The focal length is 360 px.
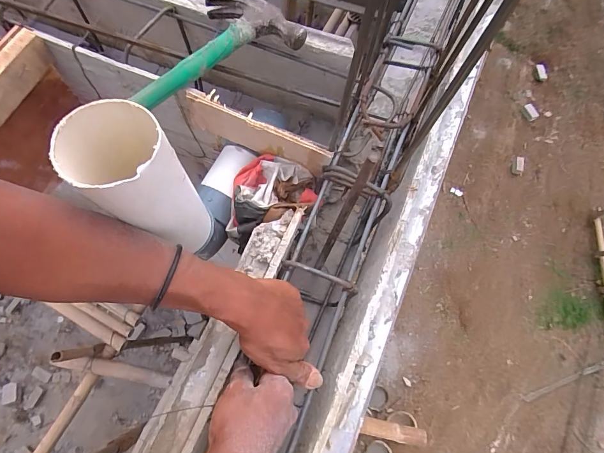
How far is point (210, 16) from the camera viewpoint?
49.3 cm

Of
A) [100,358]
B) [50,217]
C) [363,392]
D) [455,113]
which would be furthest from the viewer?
[100,358]

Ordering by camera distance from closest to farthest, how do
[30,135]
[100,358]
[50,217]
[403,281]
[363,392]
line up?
1. [50,217]
2. [363,392]
3. [403,281]
4. [30,135]
5. [100,358]

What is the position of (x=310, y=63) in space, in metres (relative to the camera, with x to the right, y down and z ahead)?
(0.013, -0.240, 0.514)

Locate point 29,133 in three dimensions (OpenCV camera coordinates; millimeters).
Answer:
(-491, -168, 589)

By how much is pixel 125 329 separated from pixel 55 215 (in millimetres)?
1843

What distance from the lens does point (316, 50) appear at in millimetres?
501

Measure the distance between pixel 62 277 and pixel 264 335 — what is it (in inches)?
6.95

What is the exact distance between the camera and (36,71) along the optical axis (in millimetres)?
481

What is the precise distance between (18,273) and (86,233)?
0.05m

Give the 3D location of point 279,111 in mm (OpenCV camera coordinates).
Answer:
(-45, -225, 687)

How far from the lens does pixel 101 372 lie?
1726 millimetres

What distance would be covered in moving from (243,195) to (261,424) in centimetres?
24.6

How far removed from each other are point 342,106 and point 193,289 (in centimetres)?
24.0

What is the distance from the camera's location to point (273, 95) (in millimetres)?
658

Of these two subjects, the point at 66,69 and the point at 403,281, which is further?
the point at 66,69

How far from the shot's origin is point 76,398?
1.81 metres

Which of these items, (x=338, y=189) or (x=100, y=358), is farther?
(x=100, y=358)

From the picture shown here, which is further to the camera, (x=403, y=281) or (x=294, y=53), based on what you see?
(x=294, y=53)

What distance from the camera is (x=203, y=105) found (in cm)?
43.9

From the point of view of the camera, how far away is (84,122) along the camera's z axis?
0.26 metres

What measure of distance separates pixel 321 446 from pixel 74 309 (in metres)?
1.88

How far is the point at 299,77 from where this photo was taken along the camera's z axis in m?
0.56
